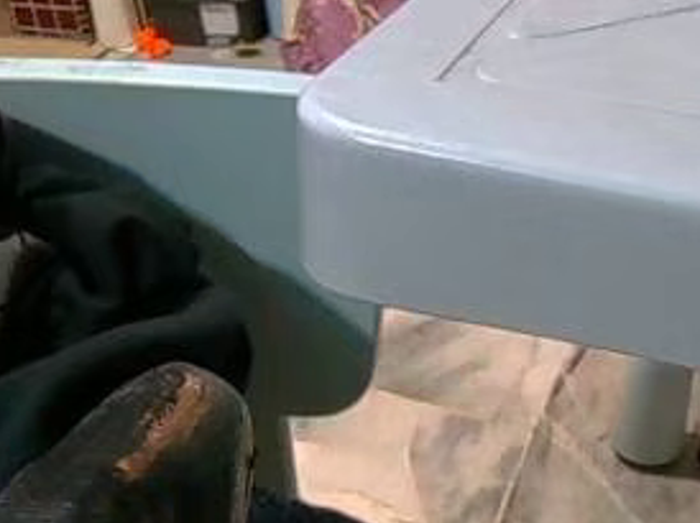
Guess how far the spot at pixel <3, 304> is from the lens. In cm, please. 35.8 cm
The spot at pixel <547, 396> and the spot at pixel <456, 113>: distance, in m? 1.005 m
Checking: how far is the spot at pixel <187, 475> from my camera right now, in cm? 8.3 cm
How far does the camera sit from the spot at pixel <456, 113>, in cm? 22.0 cm
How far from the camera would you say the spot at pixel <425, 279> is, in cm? 21.8 cm
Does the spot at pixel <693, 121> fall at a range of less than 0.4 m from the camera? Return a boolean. true
